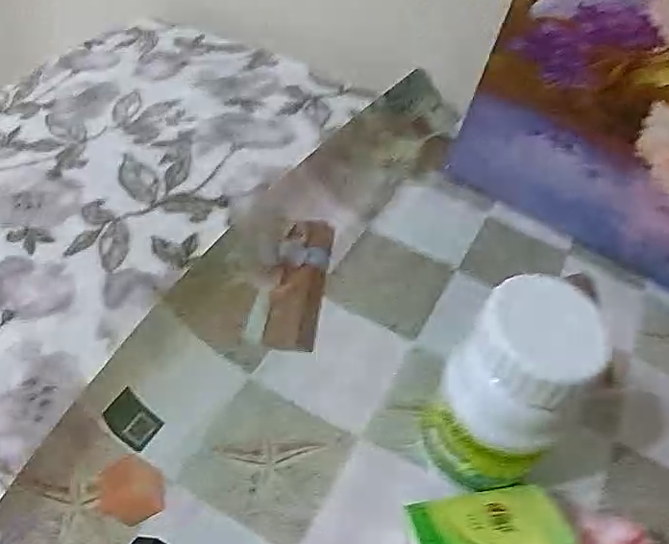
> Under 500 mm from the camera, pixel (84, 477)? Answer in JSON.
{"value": true}
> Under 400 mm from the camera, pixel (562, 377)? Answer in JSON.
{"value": true}
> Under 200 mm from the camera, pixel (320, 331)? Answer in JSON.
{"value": false}
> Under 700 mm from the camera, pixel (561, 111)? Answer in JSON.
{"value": true}
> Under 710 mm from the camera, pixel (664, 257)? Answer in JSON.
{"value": true}
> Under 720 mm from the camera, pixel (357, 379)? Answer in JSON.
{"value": true}
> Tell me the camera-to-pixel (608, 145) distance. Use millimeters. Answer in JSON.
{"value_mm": 362}
